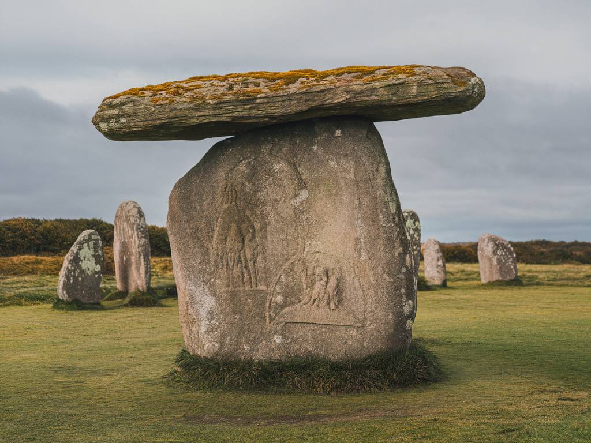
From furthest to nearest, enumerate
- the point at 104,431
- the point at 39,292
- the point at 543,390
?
1. the point at 39,292
2. the point at 543,390
3. the point at 104,431

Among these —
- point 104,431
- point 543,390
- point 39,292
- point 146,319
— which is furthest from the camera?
point 39,292

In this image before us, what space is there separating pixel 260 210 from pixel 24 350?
261 inches

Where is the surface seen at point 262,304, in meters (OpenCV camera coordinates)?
(-0.49, 1.22, 9.19)

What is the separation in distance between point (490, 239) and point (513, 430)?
2071 cm

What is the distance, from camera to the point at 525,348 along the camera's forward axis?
12.0 meters

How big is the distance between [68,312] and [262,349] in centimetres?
1123

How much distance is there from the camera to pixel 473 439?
21.0 feet

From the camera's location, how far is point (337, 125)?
9258 millimetres

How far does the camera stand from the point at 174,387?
9.07 meters

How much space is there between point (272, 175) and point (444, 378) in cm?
398

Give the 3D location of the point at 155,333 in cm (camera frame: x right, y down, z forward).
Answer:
(-330, 265, 1471)

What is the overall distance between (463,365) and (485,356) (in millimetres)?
1066

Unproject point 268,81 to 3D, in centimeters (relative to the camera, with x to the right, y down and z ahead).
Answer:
(-40, -202, 902)

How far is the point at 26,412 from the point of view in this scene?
7883mm

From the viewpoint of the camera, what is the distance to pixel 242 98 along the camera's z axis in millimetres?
8688

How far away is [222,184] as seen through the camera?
9.38 m

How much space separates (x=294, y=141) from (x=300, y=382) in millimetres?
3505

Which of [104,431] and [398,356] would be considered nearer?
[104,431]

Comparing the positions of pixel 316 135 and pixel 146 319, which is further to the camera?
pixel 146 319

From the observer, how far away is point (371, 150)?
9164 mm

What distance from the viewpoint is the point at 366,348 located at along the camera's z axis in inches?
353

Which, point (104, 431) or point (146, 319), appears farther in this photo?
point (146, 319)
